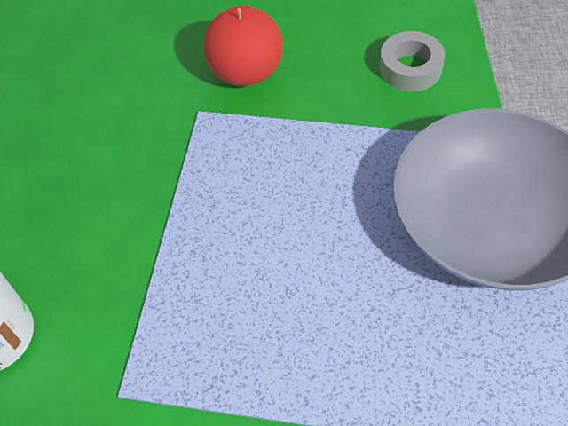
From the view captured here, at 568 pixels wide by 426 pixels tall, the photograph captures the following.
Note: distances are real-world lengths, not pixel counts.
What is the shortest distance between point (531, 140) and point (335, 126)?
6.21 inches

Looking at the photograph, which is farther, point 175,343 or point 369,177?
point 369,177

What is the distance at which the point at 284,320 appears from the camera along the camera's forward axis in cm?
52.0

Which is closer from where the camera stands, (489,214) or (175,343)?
(175,343)

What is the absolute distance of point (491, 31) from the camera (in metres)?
1.544

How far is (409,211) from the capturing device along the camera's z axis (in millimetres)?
542

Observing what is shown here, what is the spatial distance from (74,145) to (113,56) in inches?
4.26

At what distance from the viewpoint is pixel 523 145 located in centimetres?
57.4

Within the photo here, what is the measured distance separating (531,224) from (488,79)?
15.6 cm

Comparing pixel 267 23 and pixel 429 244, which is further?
pixel 267 23

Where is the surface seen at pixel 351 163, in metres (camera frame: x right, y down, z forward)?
(0.056, -0.041, 0.594)

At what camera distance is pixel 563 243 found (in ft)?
1.757

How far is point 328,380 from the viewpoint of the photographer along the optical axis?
1.624 ft

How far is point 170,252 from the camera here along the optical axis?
555 millimetres

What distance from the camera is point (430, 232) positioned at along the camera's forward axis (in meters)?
0.545

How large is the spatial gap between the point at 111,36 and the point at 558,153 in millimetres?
419

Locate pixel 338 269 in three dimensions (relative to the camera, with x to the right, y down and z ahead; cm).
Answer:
(4.1, 4.2, 54.1)

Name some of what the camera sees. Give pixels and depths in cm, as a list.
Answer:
- bowl (505, 199): 56.5 cm
